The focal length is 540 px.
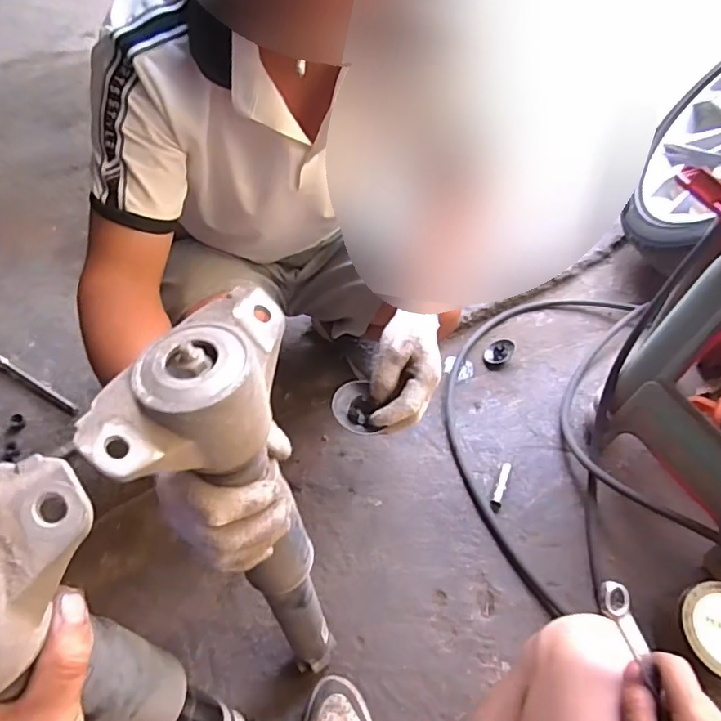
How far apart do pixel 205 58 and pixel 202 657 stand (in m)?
0.786

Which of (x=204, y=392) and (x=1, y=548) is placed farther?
(x=204, y=392)

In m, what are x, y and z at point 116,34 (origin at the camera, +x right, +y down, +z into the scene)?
(-0.233, -0.311, 0.518)

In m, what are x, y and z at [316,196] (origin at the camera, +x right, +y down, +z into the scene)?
(-0.056, -0.211, 0.697)

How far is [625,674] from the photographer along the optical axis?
1.421ft

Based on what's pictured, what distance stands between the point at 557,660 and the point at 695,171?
526mm

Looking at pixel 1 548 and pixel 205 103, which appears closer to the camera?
pixel 1 548

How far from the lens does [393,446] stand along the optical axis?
3.568ft

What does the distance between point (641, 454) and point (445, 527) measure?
414 mm

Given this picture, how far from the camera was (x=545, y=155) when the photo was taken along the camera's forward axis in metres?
1.672

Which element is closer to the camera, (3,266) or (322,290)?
(322,290)

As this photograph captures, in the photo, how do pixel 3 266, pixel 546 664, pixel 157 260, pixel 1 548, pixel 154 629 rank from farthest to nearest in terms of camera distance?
pixel 3 266
pixel 154 629
pixel 157 260
pixel 546 664
pixel 1 548

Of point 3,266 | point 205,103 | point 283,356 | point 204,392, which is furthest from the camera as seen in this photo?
point 3,266

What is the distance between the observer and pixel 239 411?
318 mm

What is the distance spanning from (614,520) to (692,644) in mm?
220

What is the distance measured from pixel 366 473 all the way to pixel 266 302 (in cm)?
72.6

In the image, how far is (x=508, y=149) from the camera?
171.7 centimetres

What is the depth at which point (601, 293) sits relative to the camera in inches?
53.69

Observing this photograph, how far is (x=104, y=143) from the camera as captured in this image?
1.839ft

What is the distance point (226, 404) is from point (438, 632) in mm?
675

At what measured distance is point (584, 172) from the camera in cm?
162.1

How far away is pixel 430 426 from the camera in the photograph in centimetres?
110.8

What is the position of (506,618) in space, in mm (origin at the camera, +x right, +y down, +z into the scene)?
(228, 403, 847)
